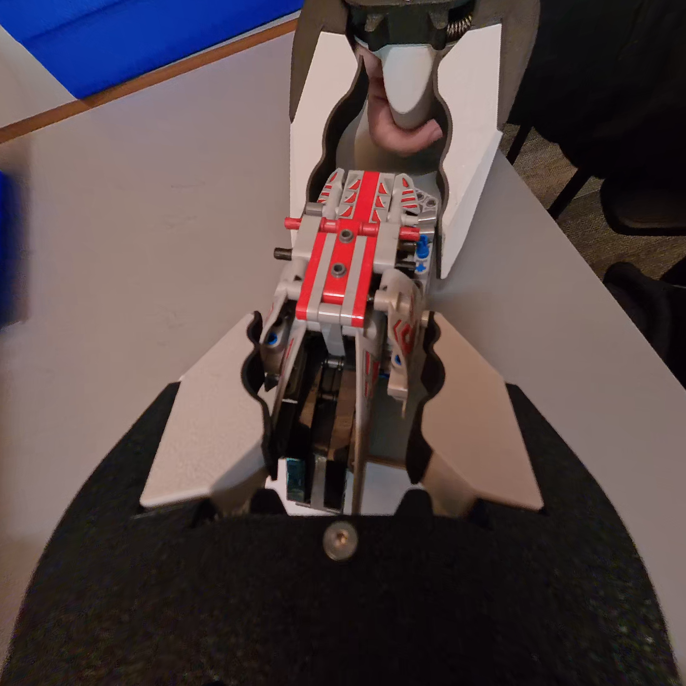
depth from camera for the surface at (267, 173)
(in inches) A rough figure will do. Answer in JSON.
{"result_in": 10}

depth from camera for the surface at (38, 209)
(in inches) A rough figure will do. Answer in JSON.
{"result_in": 10}

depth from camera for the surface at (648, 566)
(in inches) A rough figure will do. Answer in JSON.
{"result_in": 6}

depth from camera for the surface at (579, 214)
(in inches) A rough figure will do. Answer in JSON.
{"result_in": 40}

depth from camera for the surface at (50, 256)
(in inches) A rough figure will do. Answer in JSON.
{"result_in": 10}

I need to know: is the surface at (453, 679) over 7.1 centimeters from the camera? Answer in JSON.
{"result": false}

